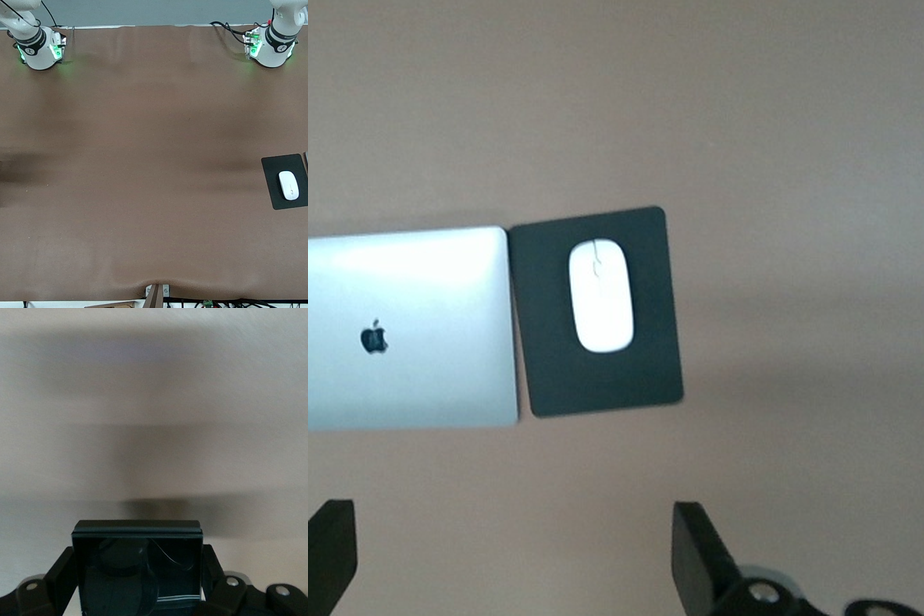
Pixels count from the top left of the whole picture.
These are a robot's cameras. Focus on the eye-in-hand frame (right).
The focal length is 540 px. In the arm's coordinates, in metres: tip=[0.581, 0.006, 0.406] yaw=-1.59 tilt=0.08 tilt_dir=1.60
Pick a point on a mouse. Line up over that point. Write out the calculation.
Mouse: pixel (603, 295)
Where the gripper would land: (570, 349)
Gap right in the picture ≈ 0.035 m
Gap up in the picture ≈ 0.056 m
Picture right, in the arm's axes = (cos(yaw), sin(yaw)) = (cos(-1.59), sin(-1.59)) = (-0.019, -1.000)
Picture up, in the arm's axes = (-sin(yaw), cos(yaw)) = (1.000, -0.019)
Move = gap right * picture right + gap up * picture up = 0.035 * (-0.019, -1.000) + 0.056 * (1.000, -0.019) = (0.055, -0.036) m
New position = tip + move = (0.581, 0.006) + (0.055, -0.036) = (0.636, -0.030) m
Length of the move = sqrt(0.055^2 + (-0.036)^2) = 0.066 m
Lined up already (within 0.02 m)? 0.066 >= 0.02, so no
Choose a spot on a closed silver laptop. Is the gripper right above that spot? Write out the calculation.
Closed silver laptop: pixel (376, 330)
Where the gripper would land: (570, 349)
Gap right in the picture ≈ -0.206 m
Gap up in the picture ≈ 0.023 m
Picture right, in the arm's axes = (cos(yaw), sin(yaw)) = (cos(-1.59), sin(-1.59)) = (-0.019, -1.000)
Picture up, in the arm's axes = (-sin(yaw), cos(yaw)) = (1.000, -0.019)
Move = gap right * picture right + gap up * picture up = -0.206 * (-0.019, -1.000) + 0.023 * (1.000, -0.019) = (0.027, 0.206) m
New position = tip + move = (0.581, 0.006) + (0.027, 0.206) = (0.608, 0.212) m
Length of the move = sqrt(0.027^2 + 0.206^2) = 0.208 m
Lined up (within 0.02 m)? 0.208 >= 0.02, so no
